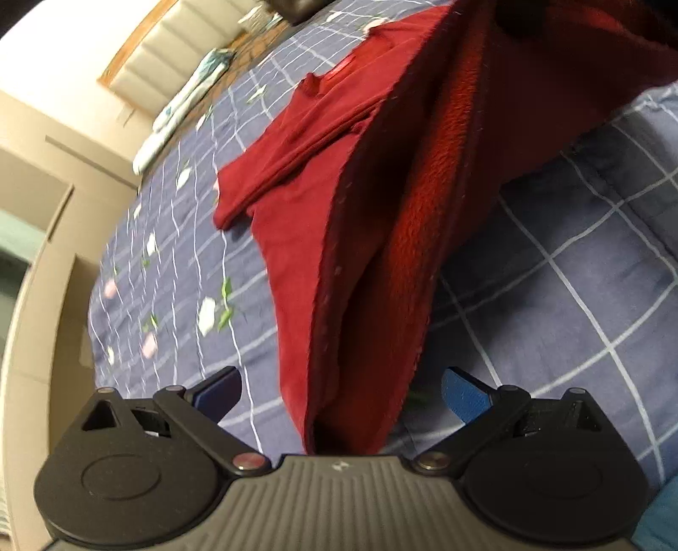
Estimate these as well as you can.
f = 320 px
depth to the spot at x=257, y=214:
32.8cm
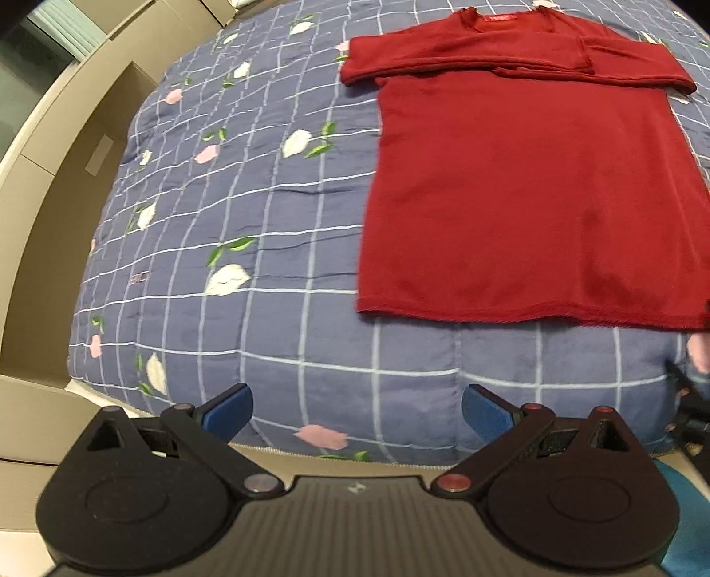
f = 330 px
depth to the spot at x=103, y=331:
43.6cm
